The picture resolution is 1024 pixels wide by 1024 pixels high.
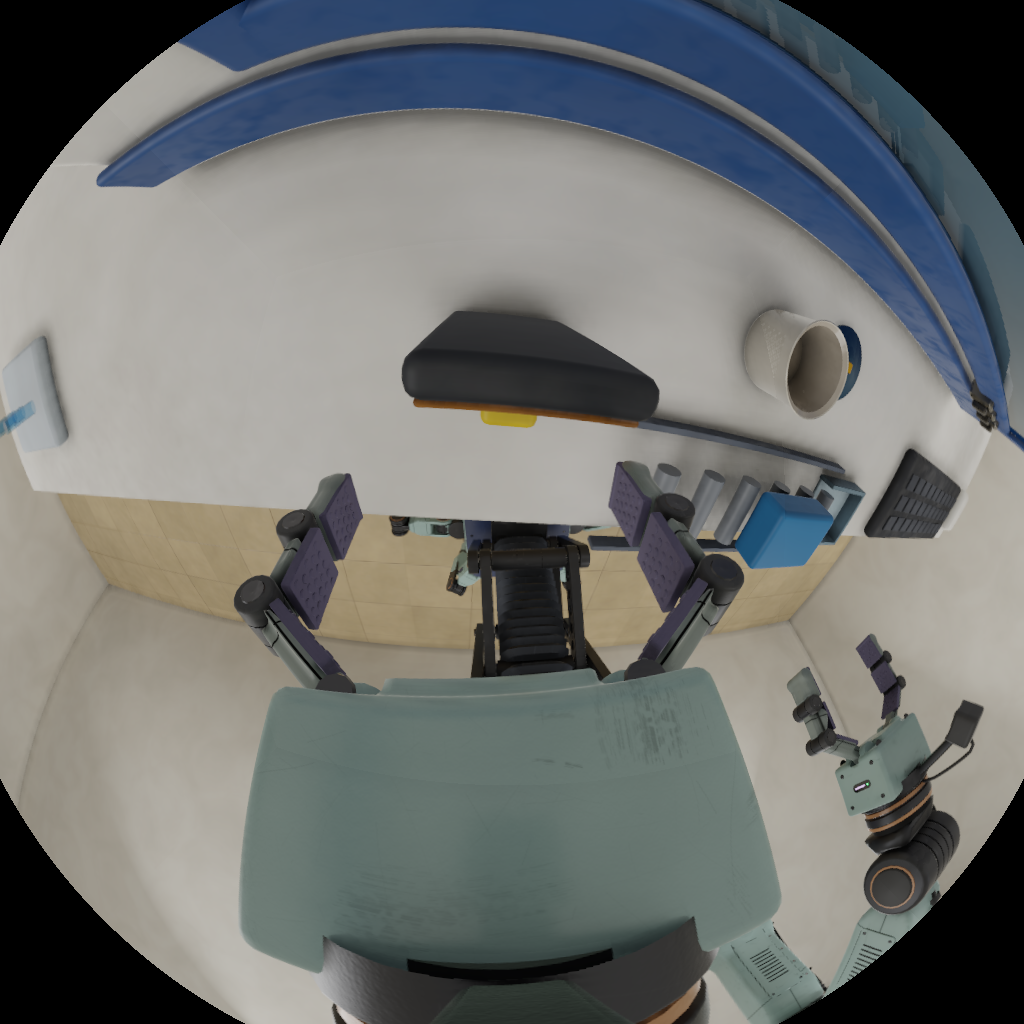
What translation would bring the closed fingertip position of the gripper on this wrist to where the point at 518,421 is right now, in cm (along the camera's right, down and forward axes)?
(1.5, -4.6, 7.0)

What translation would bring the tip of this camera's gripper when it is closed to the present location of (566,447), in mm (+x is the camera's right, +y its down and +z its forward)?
(68, -57, 215)

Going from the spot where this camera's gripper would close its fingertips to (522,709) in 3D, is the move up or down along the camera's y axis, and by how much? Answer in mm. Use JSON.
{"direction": "down", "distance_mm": 39}

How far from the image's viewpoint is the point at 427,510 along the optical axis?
1.279ft

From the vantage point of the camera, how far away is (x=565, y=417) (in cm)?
13.2

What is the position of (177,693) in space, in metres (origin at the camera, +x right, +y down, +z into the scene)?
(-2.003, 1.087, 1.179)

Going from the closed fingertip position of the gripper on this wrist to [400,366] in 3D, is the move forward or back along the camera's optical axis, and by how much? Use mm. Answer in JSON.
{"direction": "forward", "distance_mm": 150}

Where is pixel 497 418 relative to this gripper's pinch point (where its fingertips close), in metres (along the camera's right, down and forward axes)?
(0.002, -0.047, 0.068)

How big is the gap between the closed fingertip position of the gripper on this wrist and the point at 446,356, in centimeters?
5.4

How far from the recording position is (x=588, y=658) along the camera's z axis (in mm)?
655

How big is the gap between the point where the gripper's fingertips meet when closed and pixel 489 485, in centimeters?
23.8

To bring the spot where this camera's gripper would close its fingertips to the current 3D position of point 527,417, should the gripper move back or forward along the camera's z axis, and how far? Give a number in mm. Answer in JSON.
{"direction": "forward", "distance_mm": 69}

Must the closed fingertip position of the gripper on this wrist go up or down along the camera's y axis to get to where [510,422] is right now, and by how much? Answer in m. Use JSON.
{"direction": "up", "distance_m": 0.045}

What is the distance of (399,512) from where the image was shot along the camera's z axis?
1.275 ft

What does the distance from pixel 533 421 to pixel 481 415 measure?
0.106 ft

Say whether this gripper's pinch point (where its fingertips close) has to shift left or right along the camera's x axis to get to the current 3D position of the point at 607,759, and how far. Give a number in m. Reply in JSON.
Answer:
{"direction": "right", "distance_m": 0.024}

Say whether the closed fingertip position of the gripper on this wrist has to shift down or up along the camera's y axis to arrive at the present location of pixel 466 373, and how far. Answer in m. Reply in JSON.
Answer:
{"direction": "up", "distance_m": 0.037}

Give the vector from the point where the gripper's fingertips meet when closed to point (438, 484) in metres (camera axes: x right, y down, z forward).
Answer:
(-0.068, -0.020, 0.231)
